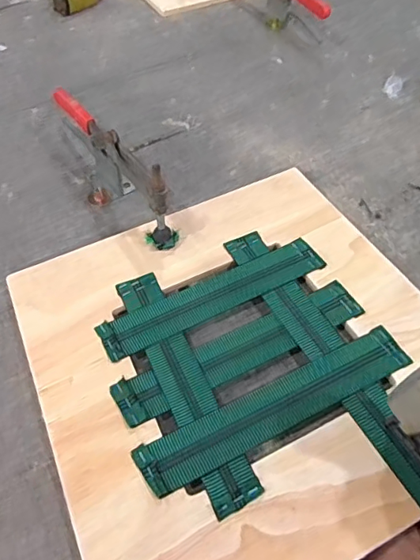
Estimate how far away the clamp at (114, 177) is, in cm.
67.0
